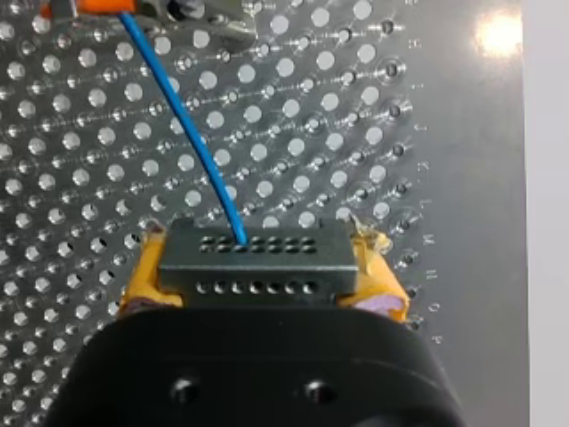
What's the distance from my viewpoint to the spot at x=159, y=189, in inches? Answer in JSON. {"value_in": 11.6}
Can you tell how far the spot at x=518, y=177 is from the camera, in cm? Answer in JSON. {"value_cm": 30.9}
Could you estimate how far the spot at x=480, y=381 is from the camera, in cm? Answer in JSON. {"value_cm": 34.4}
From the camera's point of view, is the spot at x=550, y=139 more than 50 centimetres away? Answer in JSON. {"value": false}
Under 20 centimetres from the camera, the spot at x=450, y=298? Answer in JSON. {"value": false}
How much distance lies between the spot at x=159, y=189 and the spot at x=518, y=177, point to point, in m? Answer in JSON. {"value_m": 0.201}
